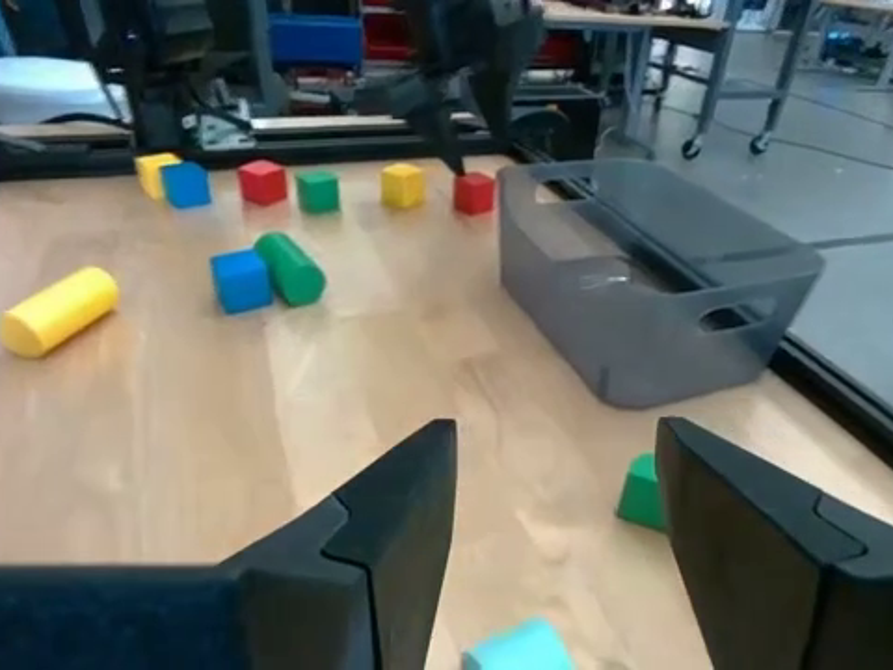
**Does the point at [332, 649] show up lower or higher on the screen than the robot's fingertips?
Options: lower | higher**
lower

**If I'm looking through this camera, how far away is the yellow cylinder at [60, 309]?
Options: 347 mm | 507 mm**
347 mm

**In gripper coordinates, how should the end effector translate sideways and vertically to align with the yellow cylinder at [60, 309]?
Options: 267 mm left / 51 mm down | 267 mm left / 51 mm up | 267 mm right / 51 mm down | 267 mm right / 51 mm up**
267 mm left / 51 mm down

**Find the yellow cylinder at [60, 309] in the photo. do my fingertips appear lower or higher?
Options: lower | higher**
lower

